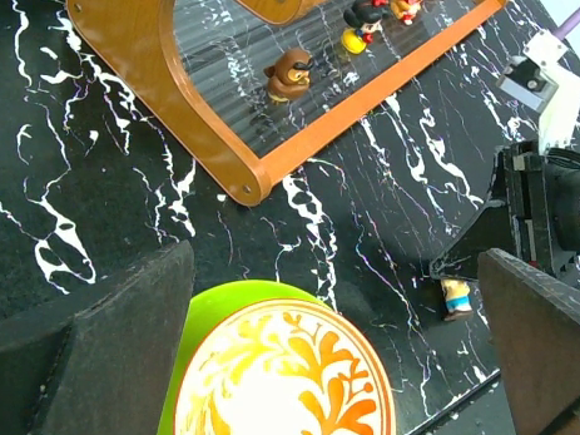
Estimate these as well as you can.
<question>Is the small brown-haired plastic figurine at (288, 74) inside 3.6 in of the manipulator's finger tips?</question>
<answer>no</answer>
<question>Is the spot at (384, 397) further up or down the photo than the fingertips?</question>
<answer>down</answer>
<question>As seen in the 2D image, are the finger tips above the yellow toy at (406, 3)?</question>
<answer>no</answer>
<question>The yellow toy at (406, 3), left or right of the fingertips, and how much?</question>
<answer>right 2.4 in</answer>
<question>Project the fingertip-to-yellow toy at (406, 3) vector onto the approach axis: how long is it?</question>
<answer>15.2 in</answer>
